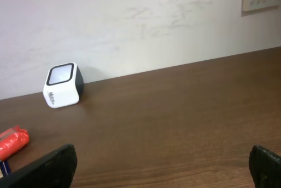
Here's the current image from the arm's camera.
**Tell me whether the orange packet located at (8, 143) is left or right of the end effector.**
Left.

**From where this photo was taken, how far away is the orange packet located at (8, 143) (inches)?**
Approximately 14.1 inches.

